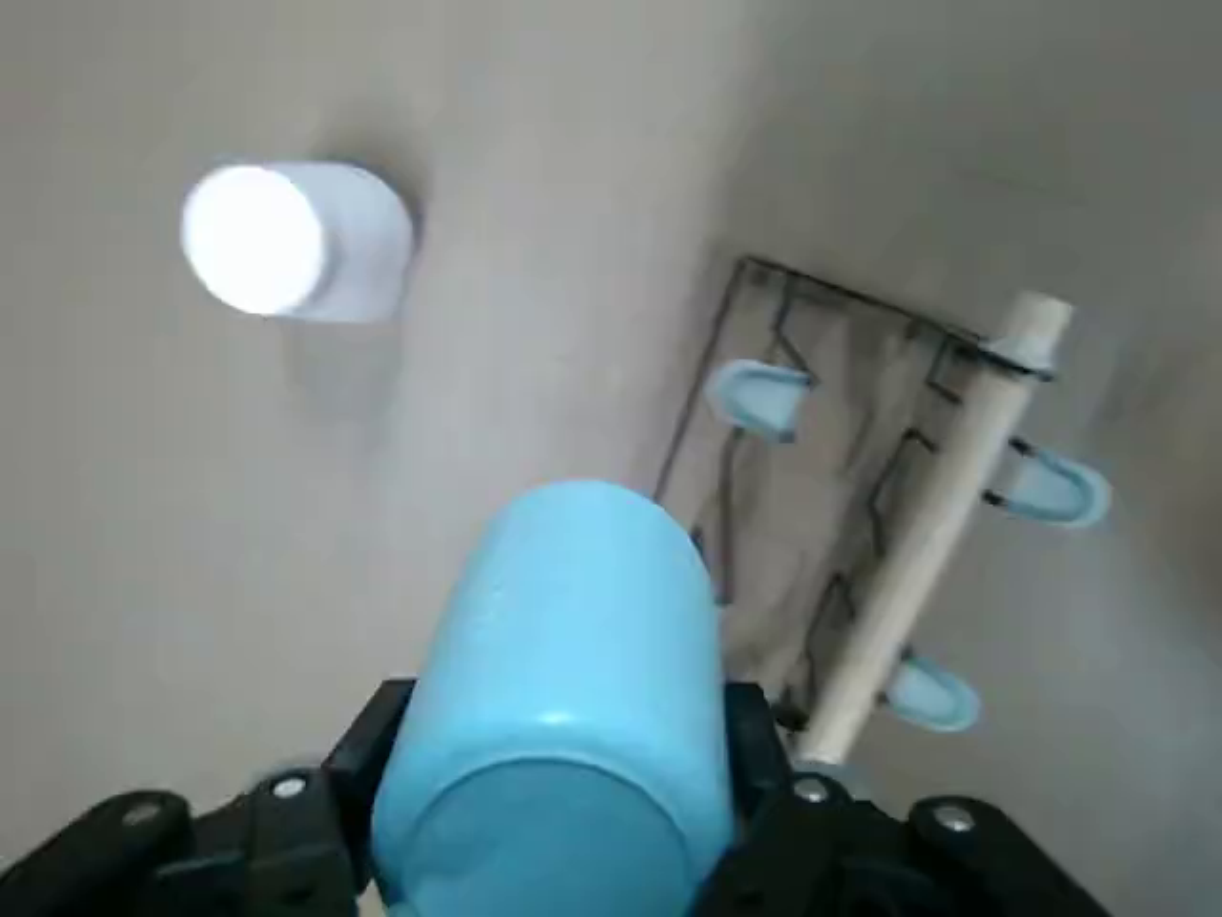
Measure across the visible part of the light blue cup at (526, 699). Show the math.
Actual size ≈ 5.3 cm
Opposite edges: (413, 699), (720, 699)
Size in pixels = 720 - 413 = 307 px
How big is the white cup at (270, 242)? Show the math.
Actual size ≈ 10.3 cm
Opposite edges: (182, 242), (413, 242)
Size in pixels = 413 - 182 = 231 px
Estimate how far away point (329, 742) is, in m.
0.450
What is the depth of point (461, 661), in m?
0.124
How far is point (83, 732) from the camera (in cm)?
46.2
